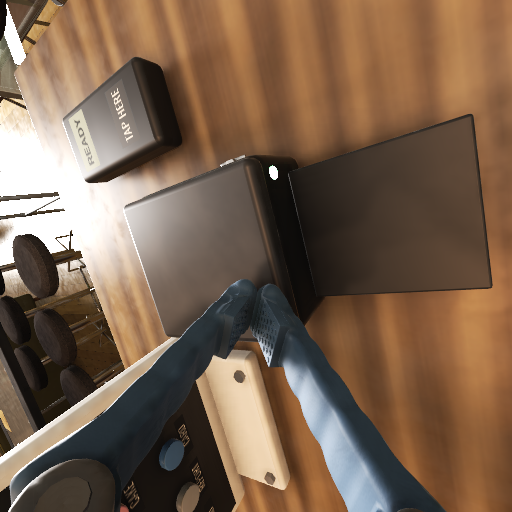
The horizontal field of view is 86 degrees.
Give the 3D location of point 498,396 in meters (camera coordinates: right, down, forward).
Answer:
(0.183, 0.106, 0.208)

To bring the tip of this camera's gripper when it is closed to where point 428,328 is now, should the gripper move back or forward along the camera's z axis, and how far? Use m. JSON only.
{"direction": "forward", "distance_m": 0.045}

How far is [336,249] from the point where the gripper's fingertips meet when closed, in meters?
0.075

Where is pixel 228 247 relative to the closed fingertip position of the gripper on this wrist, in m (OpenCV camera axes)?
(-0.016, -0.036, 0.004)

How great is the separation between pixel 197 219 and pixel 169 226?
2.8 cm

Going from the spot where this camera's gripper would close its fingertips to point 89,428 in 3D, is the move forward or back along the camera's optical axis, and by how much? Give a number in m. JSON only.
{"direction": "back", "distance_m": 0.104}

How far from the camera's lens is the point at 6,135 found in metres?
2.586

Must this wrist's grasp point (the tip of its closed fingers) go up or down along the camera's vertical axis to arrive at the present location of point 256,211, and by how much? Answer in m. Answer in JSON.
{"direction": "up", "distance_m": 0.056}

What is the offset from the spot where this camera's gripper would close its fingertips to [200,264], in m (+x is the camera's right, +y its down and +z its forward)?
(-0.038, -0.024, 0.021)

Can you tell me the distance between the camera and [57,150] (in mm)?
403

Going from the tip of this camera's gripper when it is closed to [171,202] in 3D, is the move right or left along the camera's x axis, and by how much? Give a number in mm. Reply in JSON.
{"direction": "left", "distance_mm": 58}

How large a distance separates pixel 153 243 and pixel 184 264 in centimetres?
3.3

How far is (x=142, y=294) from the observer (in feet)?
1.307

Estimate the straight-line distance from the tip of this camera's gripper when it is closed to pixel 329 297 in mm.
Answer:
106

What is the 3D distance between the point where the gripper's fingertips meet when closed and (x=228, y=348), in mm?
42

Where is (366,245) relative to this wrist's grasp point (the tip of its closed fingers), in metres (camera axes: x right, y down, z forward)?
(0.078, -0.037, 0.016)

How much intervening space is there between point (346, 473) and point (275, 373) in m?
0.239

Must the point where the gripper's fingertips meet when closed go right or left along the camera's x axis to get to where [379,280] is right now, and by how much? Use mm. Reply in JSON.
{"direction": "right", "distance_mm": 88}

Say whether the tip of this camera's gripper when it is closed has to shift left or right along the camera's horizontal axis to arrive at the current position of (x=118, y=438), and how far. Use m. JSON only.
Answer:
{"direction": "left", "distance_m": 0.033}

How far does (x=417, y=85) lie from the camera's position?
0.181 metres
